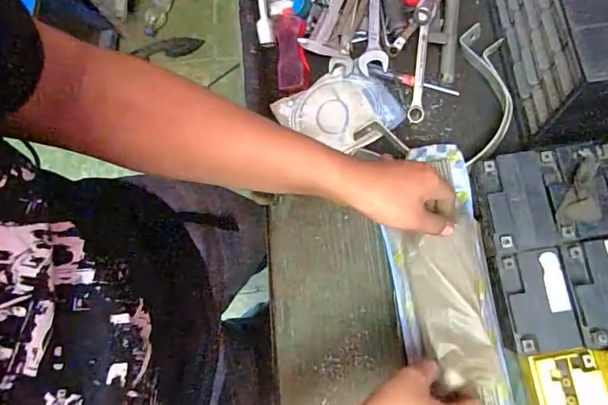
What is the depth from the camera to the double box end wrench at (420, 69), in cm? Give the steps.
Opposite edges: (426, 0), (415, 124)
Actual span across the view ≈ 18.4 cm
Apparent span = √((426 - 415)² + (124 - 0)²) = 124 px
Focal length ≈ 440 px
Depth = focal length × actual span / apparent span = 440 × 18.4 / 124 = 65.3 cm
